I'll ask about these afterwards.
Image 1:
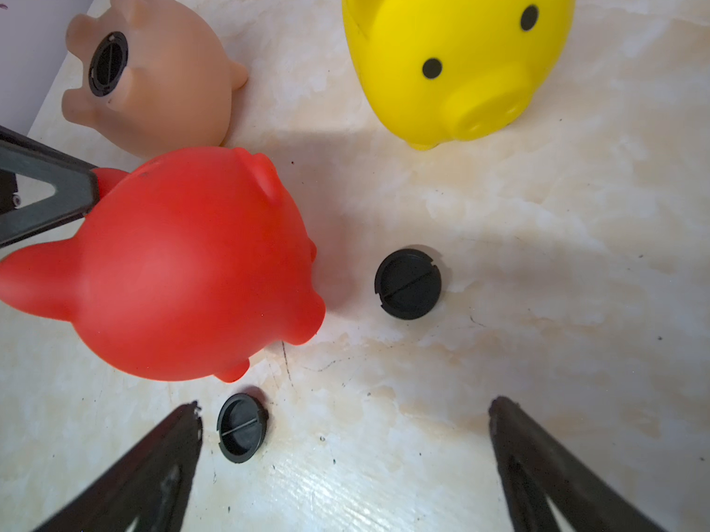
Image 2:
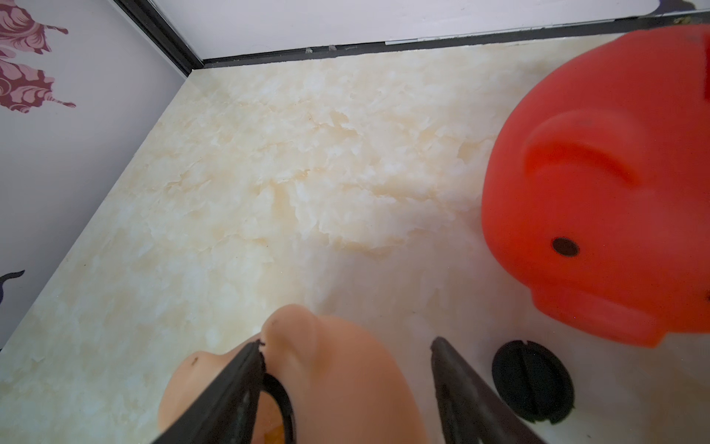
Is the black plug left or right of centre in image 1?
Left
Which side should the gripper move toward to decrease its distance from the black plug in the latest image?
Right
